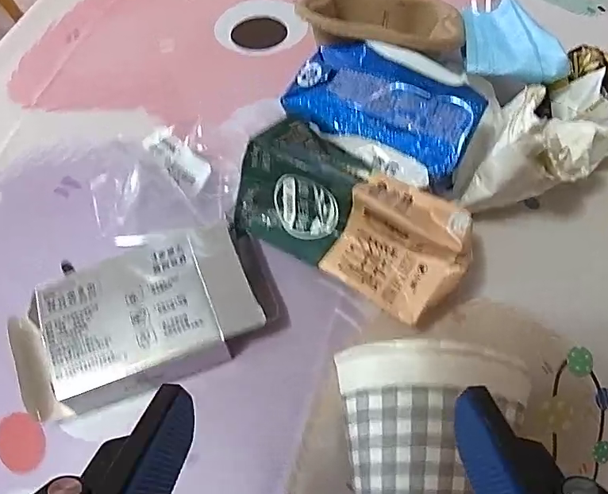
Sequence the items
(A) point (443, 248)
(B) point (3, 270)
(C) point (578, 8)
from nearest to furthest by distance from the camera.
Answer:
1. (A) point (443, 248)
2. (B) point (3, 270)
3. (C) point (578, 8)

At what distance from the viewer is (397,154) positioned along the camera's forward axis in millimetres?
241

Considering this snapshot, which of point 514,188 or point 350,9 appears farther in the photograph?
point 350,9

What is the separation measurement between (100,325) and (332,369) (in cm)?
11.9

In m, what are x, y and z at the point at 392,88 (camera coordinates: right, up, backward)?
(0.045, 0.083, -0.243)

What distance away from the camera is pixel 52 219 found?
279 mm

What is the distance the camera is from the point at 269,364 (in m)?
0.24

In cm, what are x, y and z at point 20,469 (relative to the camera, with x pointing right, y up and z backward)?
(-15.7, -12.0, -21.5)

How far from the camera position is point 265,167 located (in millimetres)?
236

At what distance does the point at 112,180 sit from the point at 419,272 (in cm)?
19.4

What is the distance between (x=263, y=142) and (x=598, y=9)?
1.303 feet

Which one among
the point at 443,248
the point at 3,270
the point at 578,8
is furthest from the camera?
the point at 578,8

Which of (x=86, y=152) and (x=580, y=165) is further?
(x=86, y=152)

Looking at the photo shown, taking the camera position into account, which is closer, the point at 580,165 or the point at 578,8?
the point at 580,165

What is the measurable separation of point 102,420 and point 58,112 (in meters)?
0.22

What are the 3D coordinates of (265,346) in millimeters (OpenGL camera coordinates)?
(-20, -51, -246)

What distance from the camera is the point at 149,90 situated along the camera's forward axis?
32.4cm

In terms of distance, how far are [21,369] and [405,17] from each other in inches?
12.86

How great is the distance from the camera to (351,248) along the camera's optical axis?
0.24 m

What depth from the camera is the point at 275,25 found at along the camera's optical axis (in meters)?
0.35

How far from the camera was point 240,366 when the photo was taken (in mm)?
242

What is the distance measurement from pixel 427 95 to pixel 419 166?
3.8 centimetres

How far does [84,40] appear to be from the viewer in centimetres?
35.1
